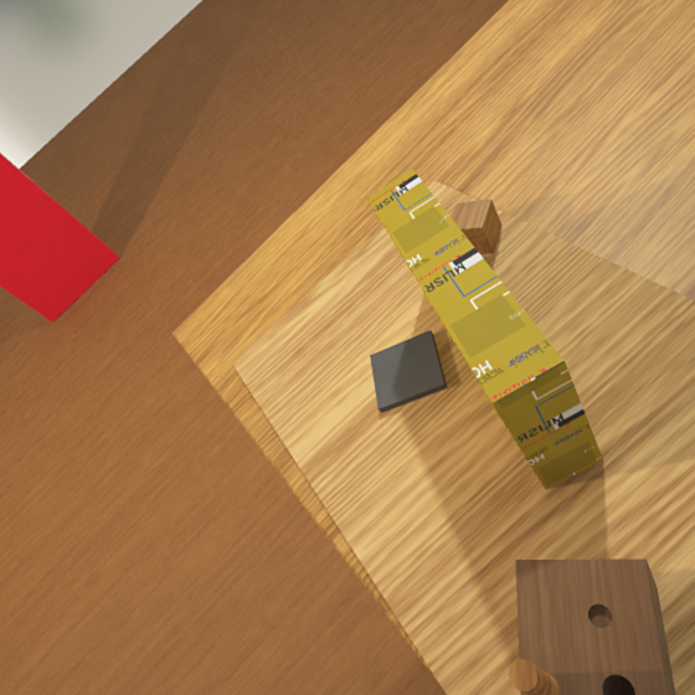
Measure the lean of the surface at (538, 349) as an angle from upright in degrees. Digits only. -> 90
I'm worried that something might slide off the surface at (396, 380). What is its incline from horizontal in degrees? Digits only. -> 0
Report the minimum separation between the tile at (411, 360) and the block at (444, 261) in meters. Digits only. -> 0.011
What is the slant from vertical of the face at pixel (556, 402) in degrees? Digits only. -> 0
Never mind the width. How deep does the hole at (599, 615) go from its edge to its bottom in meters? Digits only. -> 0.003
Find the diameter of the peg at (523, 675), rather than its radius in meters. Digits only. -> 0.010
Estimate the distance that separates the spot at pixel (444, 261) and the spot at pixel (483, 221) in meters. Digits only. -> 0.126
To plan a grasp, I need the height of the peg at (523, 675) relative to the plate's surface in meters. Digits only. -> 0.035
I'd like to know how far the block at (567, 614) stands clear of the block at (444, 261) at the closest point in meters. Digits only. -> 0.051
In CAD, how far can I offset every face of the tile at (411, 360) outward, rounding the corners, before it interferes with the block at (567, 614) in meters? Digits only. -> 0.137
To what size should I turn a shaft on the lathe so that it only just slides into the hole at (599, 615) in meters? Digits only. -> 0.009
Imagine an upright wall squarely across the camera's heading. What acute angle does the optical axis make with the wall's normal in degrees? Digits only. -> 43
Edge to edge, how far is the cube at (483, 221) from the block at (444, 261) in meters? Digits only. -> 0.012
